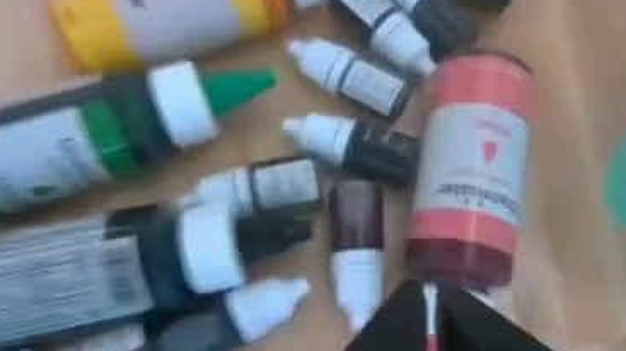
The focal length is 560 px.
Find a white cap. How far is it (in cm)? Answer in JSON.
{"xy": [260, 304], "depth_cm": 17.3}
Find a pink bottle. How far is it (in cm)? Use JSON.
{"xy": [468, 196], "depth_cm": 17.0}
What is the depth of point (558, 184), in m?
0.210
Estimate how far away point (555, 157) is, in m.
0.213
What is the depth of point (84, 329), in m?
0.163
